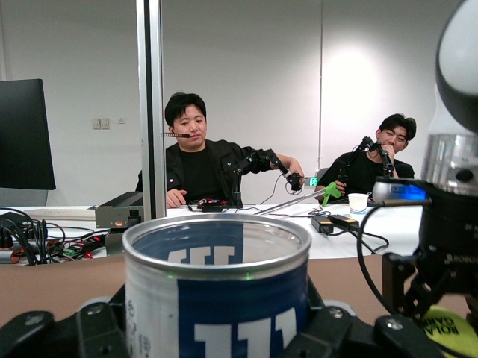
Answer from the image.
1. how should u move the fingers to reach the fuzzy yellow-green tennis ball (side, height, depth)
0.192 m to the right, 0.076 m down and 0.088 m forward
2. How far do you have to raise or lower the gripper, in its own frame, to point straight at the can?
0.036 m up
